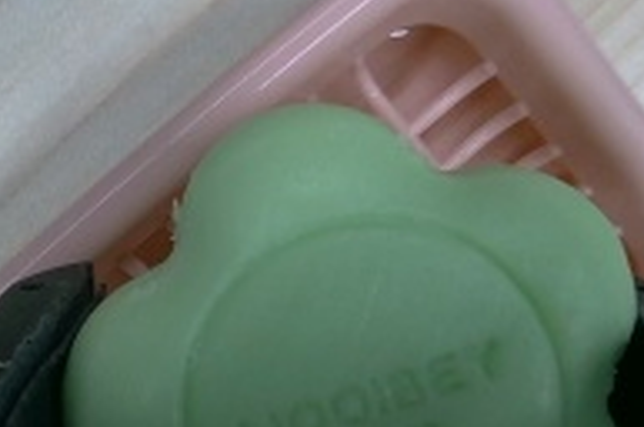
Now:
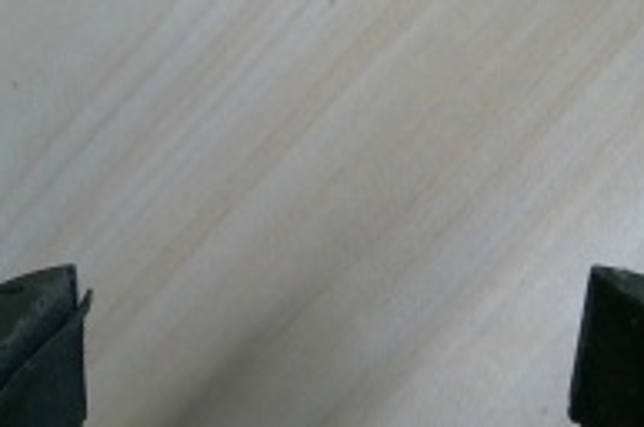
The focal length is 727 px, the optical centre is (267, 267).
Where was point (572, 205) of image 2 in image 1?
out of view
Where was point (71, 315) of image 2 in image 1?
on the gripper
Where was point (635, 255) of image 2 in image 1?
out of view
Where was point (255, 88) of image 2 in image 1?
out of view
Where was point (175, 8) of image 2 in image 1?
out of view
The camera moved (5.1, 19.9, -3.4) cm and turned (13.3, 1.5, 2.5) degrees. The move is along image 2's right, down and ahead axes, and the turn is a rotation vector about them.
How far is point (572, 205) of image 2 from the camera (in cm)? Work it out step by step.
Match in image 1: out of view, so can't triangulate
Depth by eye ≈ 16.1 cm
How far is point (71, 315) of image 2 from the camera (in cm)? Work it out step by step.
Match in image 1: it moves with the camera, so can't triangulate
Depth by eye ≈ 9.0 cm
